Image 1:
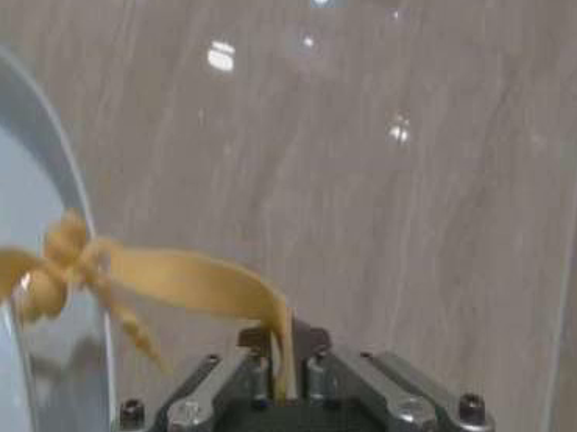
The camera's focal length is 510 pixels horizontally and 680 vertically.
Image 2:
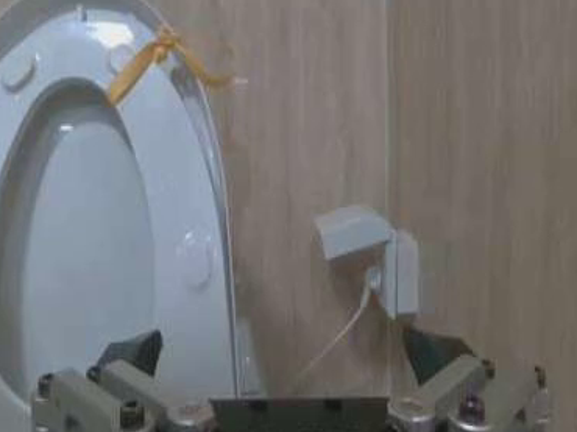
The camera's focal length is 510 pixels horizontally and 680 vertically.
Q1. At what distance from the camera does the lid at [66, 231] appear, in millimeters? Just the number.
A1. 615

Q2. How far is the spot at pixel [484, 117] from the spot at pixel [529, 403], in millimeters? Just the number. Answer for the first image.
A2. 249

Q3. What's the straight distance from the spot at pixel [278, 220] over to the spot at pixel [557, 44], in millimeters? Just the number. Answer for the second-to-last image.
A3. 382

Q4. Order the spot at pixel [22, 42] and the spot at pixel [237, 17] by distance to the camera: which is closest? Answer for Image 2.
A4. spot at pixel [22, 42]

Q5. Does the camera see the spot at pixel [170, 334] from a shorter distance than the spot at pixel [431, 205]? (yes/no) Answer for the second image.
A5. Yes.

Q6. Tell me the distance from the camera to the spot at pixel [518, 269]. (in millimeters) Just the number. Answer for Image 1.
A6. 600

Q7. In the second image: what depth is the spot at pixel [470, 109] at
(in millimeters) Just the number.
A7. 626

